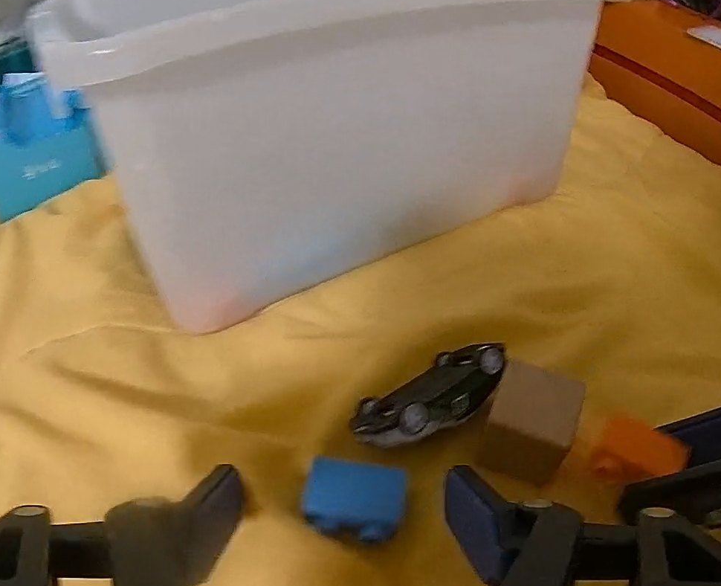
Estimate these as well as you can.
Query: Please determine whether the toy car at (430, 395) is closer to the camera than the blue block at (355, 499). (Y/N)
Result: N
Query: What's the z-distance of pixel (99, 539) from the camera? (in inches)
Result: The distance between the lens and pixel (99, 539) is 3.2 in.
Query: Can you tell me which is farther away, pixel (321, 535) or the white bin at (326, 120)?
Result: Of pixel (321, 535) and the white bin at (326, 120), the one farther from the camera is the white bin at (326, 120).
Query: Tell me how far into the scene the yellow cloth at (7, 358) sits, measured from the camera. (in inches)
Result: In this image, the depth of the yellow cloth at (7, 358) is roughly 8.8 in.
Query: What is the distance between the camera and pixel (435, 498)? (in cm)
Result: The distance between the lens and pixel (435, 498) is 17.5 cm.
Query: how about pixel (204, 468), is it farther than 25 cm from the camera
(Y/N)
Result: N
